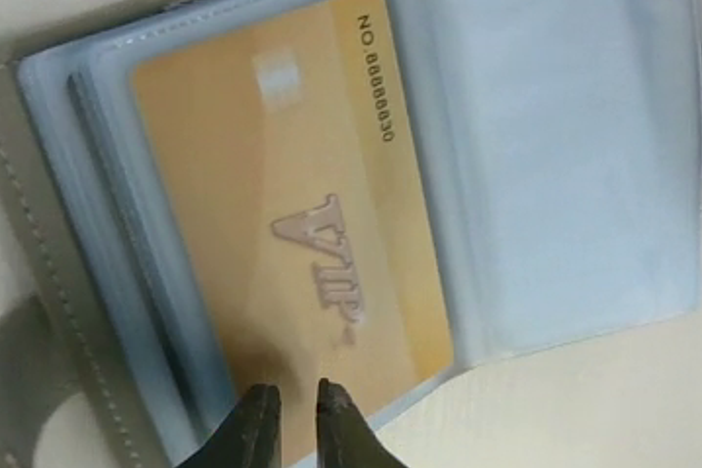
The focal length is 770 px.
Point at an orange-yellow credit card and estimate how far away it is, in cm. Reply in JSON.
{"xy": [278, 136], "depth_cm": 14.1}
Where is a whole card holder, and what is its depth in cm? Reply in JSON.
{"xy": [540, 18], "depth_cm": 15.4}
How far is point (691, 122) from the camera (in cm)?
16.4
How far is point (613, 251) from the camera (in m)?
0.174
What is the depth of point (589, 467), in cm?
23.6
